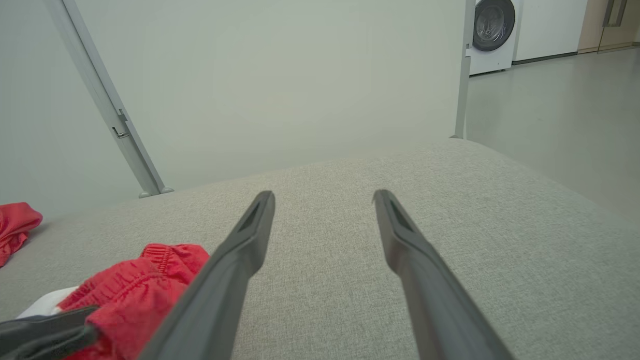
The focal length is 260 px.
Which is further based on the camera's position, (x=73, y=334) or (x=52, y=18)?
(x=52, y=18)

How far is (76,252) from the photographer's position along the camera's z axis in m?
0.325

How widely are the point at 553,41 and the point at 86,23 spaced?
421.3 cm

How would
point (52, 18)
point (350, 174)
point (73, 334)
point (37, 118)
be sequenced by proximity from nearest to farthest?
1. point (73, 334)
2. point (350, 174)
3. point (52, 18)
4. point (37, 118)

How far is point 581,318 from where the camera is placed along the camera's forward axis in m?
0.179

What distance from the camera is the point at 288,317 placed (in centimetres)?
20.8

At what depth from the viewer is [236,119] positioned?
0.703 m

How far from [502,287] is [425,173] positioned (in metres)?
0.191

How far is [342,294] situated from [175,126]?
0.681 metres

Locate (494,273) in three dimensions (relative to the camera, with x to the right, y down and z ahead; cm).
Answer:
(14.8, 7.9, 21.7)

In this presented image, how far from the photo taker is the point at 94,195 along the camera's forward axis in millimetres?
759

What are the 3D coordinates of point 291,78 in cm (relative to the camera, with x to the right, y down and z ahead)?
(-7.4, -26.5, 66.4)

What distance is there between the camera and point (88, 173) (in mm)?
723

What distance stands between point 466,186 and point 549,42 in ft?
13.015

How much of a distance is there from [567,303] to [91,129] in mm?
967

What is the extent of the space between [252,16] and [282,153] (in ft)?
1.158

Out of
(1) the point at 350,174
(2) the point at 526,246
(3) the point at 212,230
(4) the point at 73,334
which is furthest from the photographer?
(1) the point at 350,174

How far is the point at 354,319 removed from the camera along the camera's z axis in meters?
0.201

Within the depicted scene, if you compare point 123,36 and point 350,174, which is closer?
point 350,174

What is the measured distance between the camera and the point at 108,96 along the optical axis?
2.111 feet

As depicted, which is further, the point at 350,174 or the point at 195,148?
the point at 195,148

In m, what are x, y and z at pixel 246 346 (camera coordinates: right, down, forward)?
(-0.056, 0.127, 0.194)

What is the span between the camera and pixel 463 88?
71.0 centimetres
